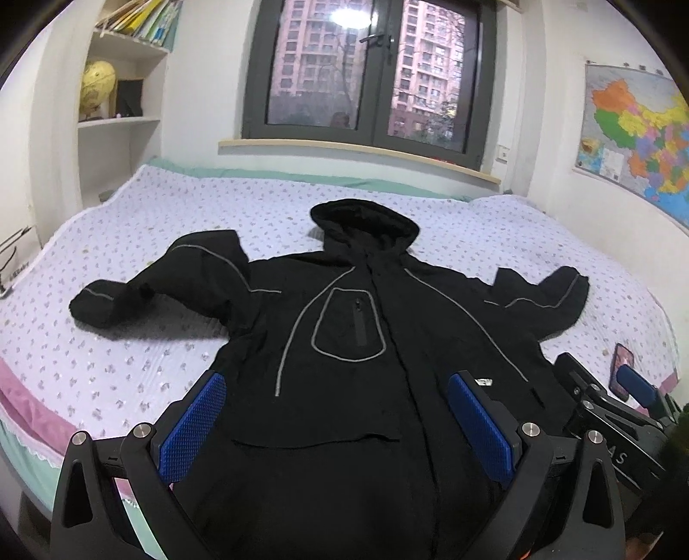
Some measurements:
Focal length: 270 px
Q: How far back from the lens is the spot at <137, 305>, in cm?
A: approximately 29.3 centimetres
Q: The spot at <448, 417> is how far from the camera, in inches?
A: approximately 11.0 inches
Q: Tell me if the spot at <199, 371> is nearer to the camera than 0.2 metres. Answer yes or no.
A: no
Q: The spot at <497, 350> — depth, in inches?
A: approximately 15.4 inches
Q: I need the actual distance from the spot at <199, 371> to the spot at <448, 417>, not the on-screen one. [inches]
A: approximately 12.6 inches
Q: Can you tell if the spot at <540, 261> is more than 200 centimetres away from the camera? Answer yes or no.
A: no
